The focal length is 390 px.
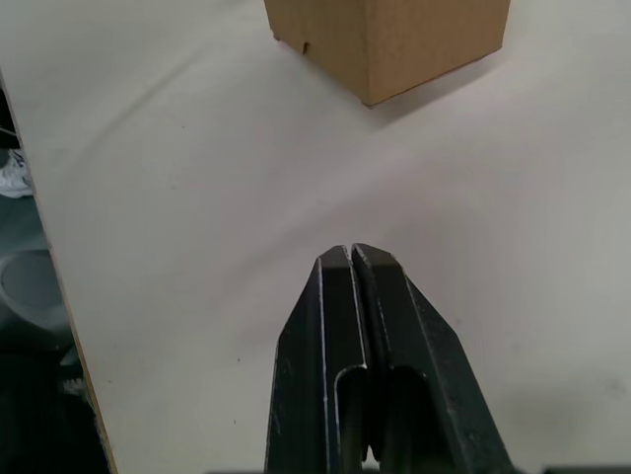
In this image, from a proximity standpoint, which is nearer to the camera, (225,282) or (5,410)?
(225,282)

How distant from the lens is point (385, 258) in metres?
0.081

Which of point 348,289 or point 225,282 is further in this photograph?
point 225,282

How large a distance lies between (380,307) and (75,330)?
16.1cm

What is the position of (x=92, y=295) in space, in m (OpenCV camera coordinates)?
(-0.105, 0.029, 0.178)

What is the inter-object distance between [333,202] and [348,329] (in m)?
0.109

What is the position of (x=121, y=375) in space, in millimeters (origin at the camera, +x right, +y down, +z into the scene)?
(-81, 59, 159)

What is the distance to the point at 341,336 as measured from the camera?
63 mm

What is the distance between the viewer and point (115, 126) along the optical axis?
21.9 cm

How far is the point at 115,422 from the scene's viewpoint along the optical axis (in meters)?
0.150

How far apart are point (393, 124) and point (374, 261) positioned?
0.120m

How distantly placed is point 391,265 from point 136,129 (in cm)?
19.2

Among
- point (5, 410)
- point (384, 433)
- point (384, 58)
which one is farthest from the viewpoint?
point (5, 410)

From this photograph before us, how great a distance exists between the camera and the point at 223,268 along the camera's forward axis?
16.8 centimetres

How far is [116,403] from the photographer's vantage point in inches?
6.06

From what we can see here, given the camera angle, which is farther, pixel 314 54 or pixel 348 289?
pixel 314 54

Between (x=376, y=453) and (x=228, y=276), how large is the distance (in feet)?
0.368

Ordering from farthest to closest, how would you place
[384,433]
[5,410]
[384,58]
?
[5,410] > [384,58] > [384,433]

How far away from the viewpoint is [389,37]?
0.148 m

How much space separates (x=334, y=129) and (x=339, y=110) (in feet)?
0.040

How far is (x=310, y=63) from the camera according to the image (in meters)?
0.207

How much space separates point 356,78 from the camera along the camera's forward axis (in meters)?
0.167

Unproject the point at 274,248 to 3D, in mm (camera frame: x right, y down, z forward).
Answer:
(-18, 6, 166)
